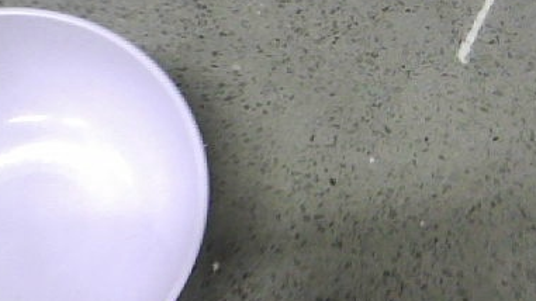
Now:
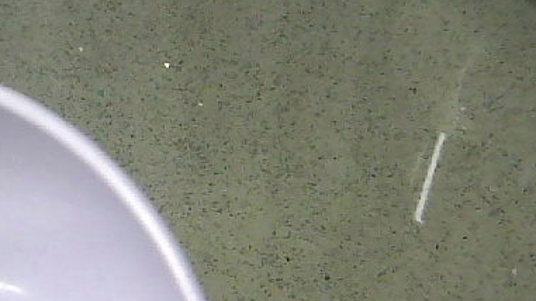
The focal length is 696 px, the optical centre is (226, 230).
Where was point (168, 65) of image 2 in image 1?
out of view
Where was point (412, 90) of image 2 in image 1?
out of view
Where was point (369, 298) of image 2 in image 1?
[454, 250]
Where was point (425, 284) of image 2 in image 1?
out of view
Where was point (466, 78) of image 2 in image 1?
out of view
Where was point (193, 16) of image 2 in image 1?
out of view
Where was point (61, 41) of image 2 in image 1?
out of view
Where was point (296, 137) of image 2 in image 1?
out of view
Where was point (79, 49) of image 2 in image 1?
out of view
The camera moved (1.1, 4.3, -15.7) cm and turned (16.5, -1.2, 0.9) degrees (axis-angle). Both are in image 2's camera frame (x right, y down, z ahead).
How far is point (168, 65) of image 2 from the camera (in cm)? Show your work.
In image 1: out of view, so can't triangulate
Estimated depth ≈ 53.4 cm
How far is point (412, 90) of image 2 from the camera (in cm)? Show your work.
In image 1: out of view, so can't triangulate
Estimated depth ≈ 51.7 cm
